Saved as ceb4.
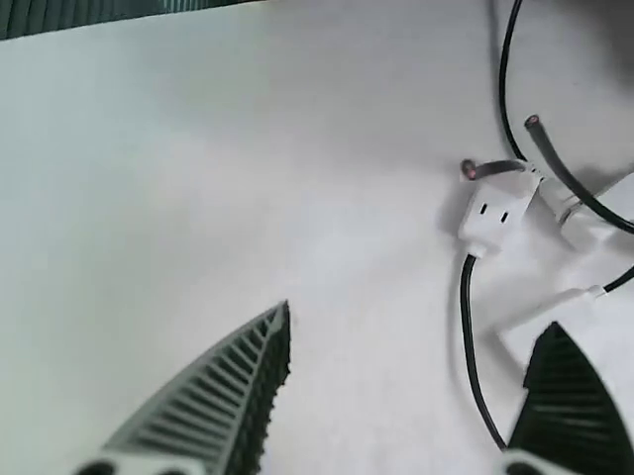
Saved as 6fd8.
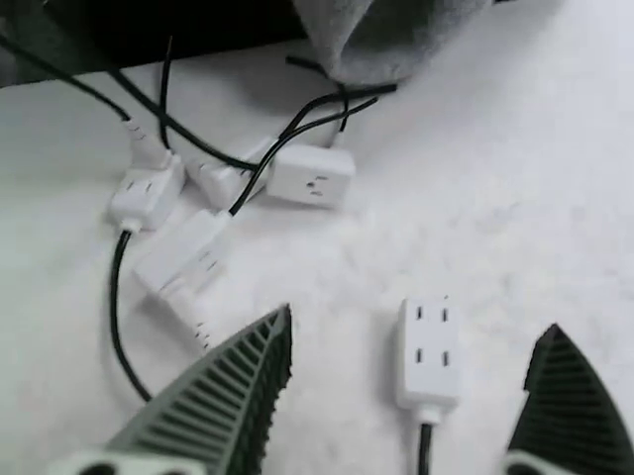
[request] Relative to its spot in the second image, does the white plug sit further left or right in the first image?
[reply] right
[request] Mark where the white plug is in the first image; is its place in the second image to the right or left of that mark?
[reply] left
